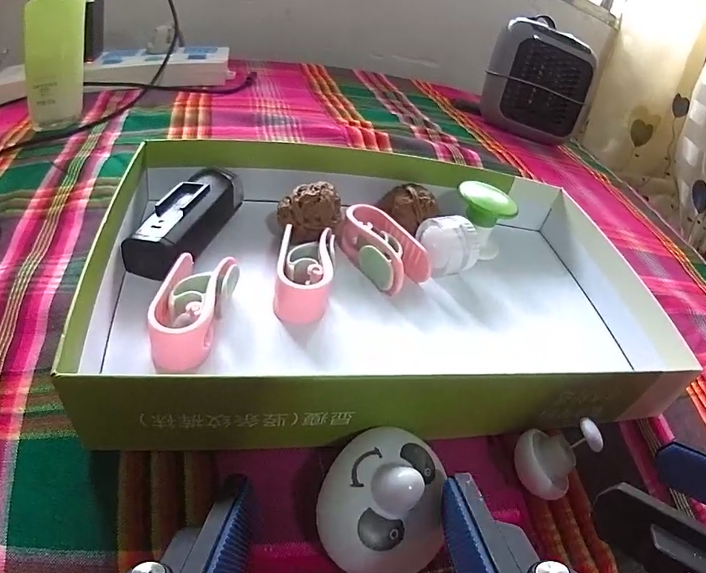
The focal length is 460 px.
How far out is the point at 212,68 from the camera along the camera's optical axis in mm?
380

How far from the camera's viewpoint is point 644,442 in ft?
0.55

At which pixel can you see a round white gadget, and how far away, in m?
(382, 510), 0.104 m

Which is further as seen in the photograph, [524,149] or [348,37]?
[348,37]

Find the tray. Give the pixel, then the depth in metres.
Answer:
(364,410), 0.123 metres

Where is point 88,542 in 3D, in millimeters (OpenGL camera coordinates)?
(-74, -67, -96)

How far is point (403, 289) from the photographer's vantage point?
0.20 metres

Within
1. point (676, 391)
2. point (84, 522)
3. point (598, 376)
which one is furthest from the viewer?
point (676, 391)

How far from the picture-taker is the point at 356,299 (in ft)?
0.63

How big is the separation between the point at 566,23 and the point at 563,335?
0.67 metres

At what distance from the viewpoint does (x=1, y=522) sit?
9.1 centimetres

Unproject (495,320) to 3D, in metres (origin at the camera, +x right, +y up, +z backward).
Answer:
(0.065, -0.014, -0.201)

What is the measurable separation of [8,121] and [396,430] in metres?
0.40

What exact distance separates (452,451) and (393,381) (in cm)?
4.8

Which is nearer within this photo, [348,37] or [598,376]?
[598,376]

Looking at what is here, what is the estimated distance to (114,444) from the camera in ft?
0.37

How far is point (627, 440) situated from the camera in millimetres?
166

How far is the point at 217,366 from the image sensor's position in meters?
0.15

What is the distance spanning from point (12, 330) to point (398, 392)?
5.83 inches
